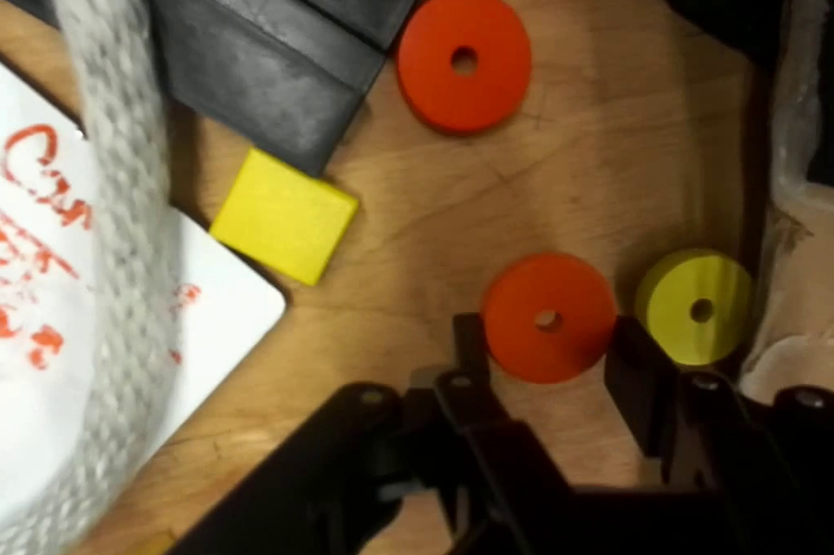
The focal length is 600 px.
Prompt: An arm moving in from the image's left side grabs the first object it reaches horizontally. Which is it, the square yellow block at pixel (283, 221) or the orange disc at pixel (464, 25)?
(A) the orange disc
(B) the square yellow block
Response: B

Prompt: If the orange disc at pixel (464, 25) were moved to the other side of the yellow disc at pixel (696, 288), which way would it travel in the picture, left or right?
(A) right
(B) left
Response: A

Prompt: If the square yellow block at pixel (283, 221) were pushed toward the left edge of the photo, would it get horizontally farther from the yellow disc at pixel (696, 288)?
(A) yes
(B) no
Response: A

